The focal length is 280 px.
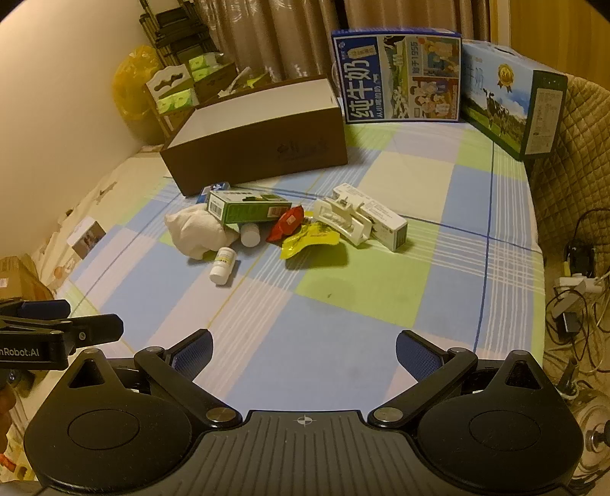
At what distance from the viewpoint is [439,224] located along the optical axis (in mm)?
374

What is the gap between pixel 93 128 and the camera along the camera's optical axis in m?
1.272

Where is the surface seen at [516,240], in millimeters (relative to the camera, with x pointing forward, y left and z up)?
(325, -303, 33)

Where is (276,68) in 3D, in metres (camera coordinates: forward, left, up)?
(1.605, 0.191, 1.327)

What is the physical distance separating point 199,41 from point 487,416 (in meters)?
2.412

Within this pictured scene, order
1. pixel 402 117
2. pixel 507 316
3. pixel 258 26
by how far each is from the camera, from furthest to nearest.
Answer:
pixel 258 26 > pixel 402 117 > pixel 507 316

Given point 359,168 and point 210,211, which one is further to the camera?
point 359,168

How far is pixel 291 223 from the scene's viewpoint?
396 mm

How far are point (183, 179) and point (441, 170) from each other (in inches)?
19.01

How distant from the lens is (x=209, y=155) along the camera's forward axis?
0.469 meters

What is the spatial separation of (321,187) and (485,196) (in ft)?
0.914

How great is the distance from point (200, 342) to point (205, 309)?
0.260 meters

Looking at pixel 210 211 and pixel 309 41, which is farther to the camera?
pixel 309 41

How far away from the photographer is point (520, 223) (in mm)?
340

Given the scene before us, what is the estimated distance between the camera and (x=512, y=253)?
1.030 feet

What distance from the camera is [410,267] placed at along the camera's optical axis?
33.8 centimetres

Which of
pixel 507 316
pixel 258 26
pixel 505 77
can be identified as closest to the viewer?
pixel 507 316

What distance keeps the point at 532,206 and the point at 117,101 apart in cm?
202.9

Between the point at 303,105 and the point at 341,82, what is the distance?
0.126 meters

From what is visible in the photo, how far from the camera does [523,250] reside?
313 mm

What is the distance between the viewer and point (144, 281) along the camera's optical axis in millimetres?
409

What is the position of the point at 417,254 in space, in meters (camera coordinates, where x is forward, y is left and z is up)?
(0.349, -0.146, 0.012)

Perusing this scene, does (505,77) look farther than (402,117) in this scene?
No
